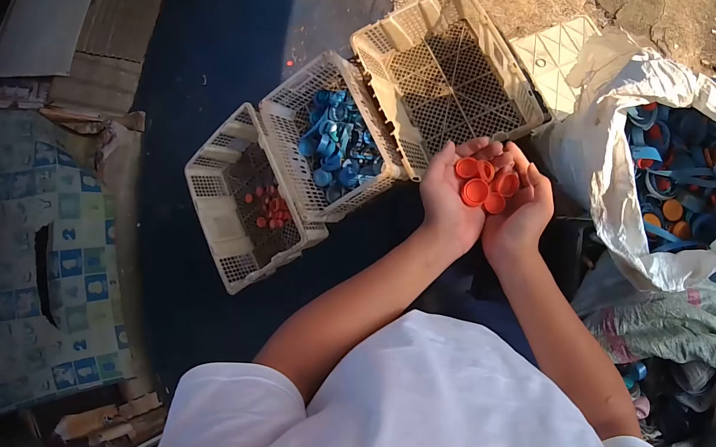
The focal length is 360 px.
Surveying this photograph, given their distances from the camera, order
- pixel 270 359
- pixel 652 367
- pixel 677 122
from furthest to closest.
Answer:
pixel 652 367 → pixel 677 122 → pixel 270 359

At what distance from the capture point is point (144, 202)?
231.5cm

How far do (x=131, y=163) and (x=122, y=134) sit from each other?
254 millimetres

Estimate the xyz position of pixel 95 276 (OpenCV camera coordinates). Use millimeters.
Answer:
(-1730, 276, 1852)

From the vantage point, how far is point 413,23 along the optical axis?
928mm

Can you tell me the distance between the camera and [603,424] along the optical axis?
0.281 metres

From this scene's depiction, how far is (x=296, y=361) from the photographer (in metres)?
0.350

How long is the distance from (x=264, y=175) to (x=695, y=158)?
1.169 m

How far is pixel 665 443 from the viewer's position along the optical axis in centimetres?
47.8

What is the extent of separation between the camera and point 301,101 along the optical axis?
1071 mm

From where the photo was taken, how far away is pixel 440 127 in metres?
0.973

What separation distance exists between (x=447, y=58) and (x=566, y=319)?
2.845ft

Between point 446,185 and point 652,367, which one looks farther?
point 652,367

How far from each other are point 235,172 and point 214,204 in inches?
5.58

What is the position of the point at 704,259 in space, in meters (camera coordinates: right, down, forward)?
(0.514, 0.040, 0.349)

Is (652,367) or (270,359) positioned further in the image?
(652,367)

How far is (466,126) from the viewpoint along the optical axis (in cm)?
94.5

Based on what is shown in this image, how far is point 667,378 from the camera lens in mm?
501

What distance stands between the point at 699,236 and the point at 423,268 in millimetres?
481

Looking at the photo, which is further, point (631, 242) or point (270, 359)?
point (631, 242)

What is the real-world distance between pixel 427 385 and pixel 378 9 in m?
1.746

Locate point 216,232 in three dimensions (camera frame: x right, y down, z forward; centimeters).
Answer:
(-47.1, 2.0, 112.9)

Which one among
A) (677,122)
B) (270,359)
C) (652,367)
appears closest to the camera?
(270,359)
